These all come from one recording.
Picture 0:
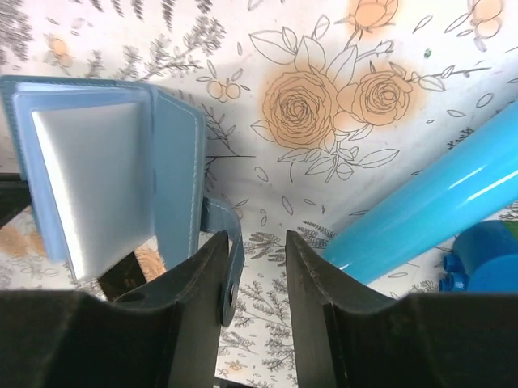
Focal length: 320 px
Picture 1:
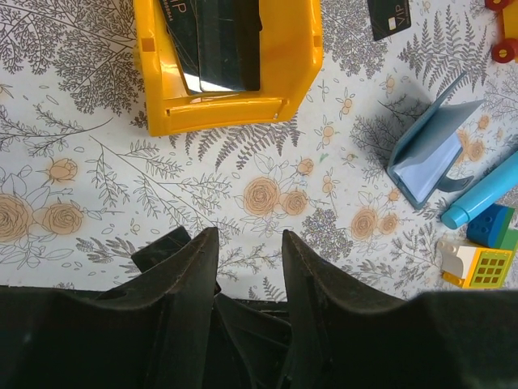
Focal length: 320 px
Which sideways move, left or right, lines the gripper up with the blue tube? Right
